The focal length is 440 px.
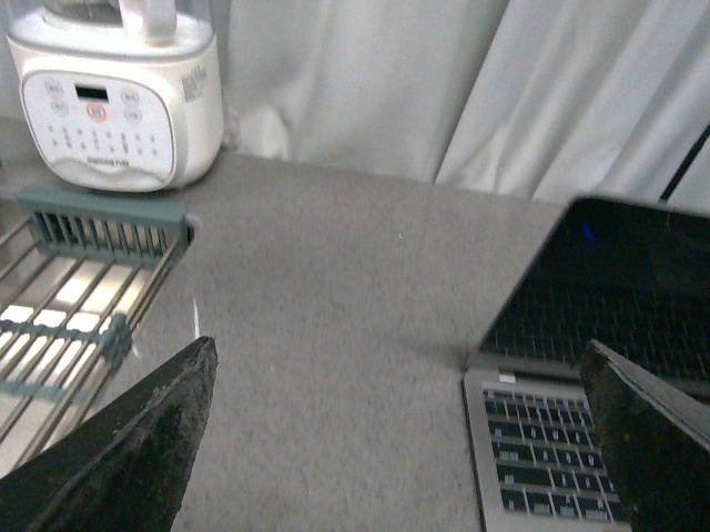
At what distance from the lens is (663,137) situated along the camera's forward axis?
0.619 metres

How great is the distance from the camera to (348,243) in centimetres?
53.6

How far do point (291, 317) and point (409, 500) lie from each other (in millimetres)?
195

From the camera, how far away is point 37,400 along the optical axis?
40.0 centimetres

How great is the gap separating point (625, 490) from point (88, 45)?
0.551m

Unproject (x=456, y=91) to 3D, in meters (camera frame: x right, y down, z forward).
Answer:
(0.137, -0.245, 0.594)

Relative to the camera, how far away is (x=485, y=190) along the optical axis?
0.698m

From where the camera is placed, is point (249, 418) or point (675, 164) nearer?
point (249, 418)

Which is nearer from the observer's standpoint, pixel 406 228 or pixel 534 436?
pixel 534 436

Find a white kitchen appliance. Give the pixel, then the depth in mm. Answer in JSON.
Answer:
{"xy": [112, 95], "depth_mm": 453}

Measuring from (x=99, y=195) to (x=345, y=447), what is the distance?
43.1 centimetres

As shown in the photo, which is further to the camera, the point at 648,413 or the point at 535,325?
the point at 535,325

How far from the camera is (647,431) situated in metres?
0.078

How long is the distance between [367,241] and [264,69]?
295mm

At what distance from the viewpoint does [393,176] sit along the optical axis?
686 mm

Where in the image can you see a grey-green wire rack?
(79, 289)

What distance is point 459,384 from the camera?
15.63 inches

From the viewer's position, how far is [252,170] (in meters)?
0.641

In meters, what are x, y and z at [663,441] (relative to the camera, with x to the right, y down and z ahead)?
(0.053, 0.029, 0.075)
